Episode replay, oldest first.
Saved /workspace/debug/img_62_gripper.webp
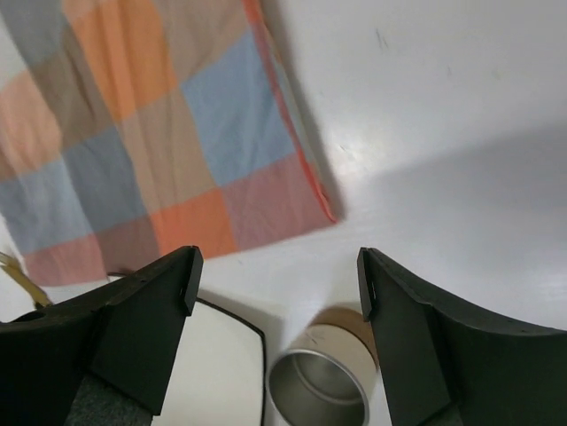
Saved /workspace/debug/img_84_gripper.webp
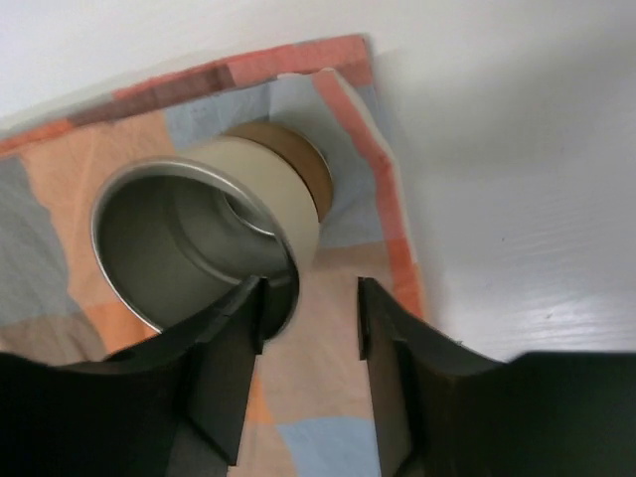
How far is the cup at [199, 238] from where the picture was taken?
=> 7.0 inches
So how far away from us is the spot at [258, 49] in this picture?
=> 7.5 inches
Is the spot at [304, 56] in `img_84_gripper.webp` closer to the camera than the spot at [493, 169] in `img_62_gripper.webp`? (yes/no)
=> Yes
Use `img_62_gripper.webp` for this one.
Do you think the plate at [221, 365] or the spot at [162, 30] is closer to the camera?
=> The spot at [162, 30]
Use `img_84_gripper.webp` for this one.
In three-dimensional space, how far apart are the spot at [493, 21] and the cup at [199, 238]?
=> 6.3 inches
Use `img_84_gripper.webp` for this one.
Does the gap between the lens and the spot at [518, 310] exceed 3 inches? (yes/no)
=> Yes
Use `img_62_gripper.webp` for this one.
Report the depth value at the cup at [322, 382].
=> 11.4 inches
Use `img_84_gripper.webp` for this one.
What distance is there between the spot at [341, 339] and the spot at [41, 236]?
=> 7.8 inches
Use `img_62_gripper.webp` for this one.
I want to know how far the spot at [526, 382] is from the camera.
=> 2.0 inches
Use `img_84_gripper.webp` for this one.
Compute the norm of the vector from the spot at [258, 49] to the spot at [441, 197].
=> 4.5 inches
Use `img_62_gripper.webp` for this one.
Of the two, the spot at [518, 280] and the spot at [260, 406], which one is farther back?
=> The spot at [260, 406]
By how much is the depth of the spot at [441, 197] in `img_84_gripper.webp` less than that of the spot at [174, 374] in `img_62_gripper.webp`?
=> 9.5 inches
